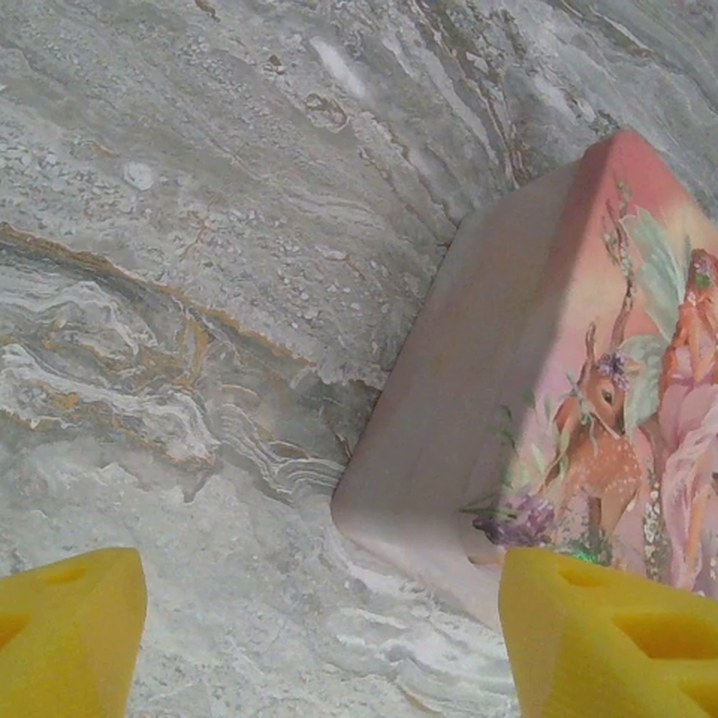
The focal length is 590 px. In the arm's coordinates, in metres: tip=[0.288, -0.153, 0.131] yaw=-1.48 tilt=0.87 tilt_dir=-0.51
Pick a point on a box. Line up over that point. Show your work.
Box: pixel (581, 404)
Spot straight below the gripper: (118, 534)
Error right in the picture ≈ 0.117 m
Error up in the picture ≈ 0.041 m
Picture right, in the arm's axes = (cos(yaw), sin(yaw)) = (cos(-1.48), sin(-1.48)) = (0.091, -0.996)
Picture up, in the arm's axes = (-sin(yaw), cos(yaw)) = (0.996, 0.091)
Move = error right · picture right + error up · picture up = 0.117 · (0.091, -0.996) + 0.041 · (0.996, 0.091) = (0.051, -0.113) m
Target = tip + move = (0.288, -0.153) + (0.051, -0.113) = (0.339, -0.266) m
Length of the move = √(0.051² + (-0.113)²) = 0.124 m
Lined up to begin with (within 0.02 m)? 0.124 ≥ 0.02, so no
